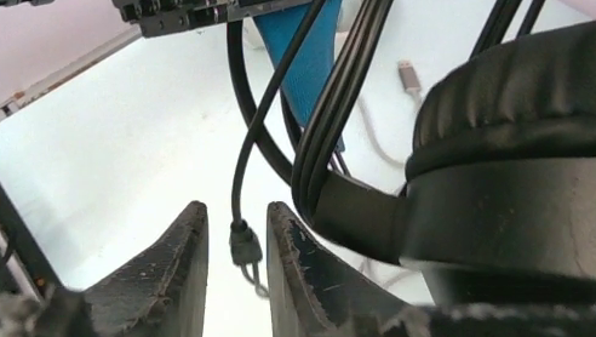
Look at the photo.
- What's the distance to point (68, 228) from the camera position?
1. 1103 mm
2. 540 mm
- 2. 540 mm
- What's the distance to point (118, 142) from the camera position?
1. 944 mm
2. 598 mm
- 2. 598 mm
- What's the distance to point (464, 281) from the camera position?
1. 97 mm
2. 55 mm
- 1. 97 mm
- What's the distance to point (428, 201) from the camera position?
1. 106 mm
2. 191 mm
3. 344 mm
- 1. 106 mm
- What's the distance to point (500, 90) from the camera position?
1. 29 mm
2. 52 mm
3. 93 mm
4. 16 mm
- 3. 93 mm
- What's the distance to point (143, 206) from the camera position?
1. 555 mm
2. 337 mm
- 1. 555 mm
